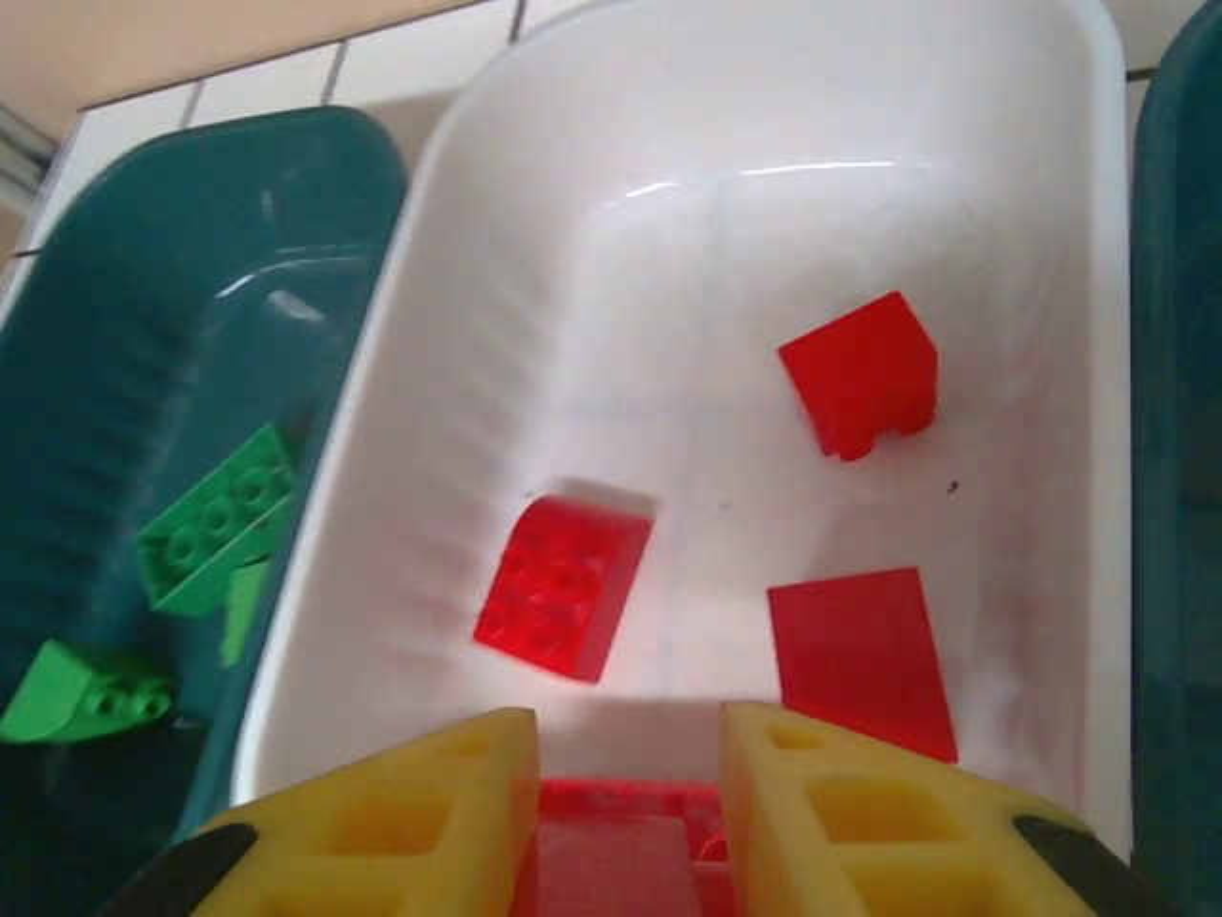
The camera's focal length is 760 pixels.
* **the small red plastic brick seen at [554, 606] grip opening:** 3.4 cm.
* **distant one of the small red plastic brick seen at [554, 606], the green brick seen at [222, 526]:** The green brick.
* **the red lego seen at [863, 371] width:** 3.1 cm.
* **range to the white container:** 23.9 cm.
